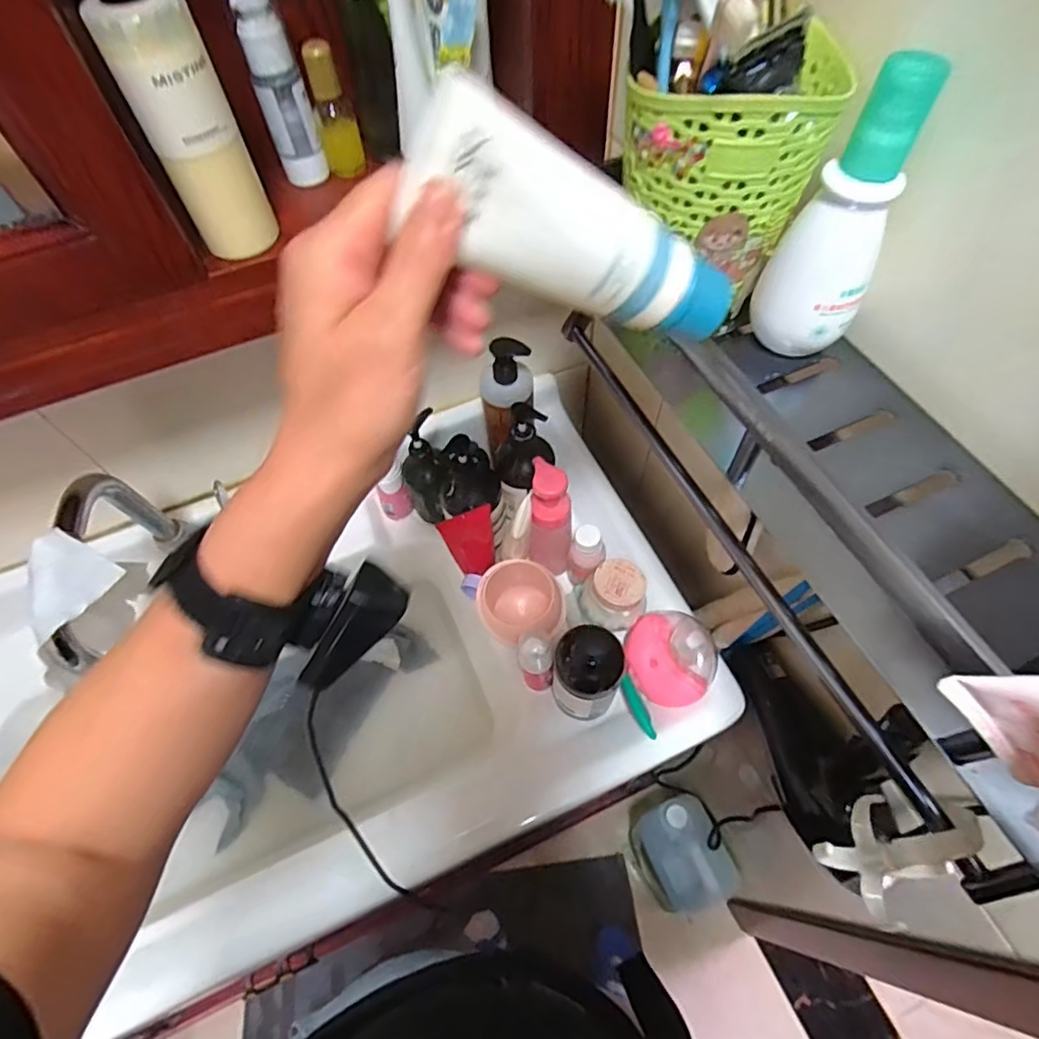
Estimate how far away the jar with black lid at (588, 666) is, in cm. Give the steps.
Edges: (588, 624), (588, 721)
True size ≈ 9.9 cm
Apparent size = 721 - 624 = 97 px
Focal length ≈ 590 px
Distance from the camera = focal length * true size / apparent size = 590 * 9.9 / 97 = 60.2 cm
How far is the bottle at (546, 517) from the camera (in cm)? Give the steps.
Edges: (554, 465), (548, 569)
True size ≈ 12.0 cm
Apparent size = sqrt((554 - 548)^2 + (569 - 465)^2) = 104 px
Distance from the camera = focal length * true size / apparent size = 590 * 12.0 / 104 = 68.1 cm
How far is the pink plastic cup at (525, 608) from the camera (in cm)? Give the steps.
Edges: (475, 602), (563, 602)
True size ≈ 10.3 cm
Apparent size = 563 - 475 = 88 px
Distance from the camera = focal length * true size / apparent size = 590 * 10.3 / 88 = 69.1 cm
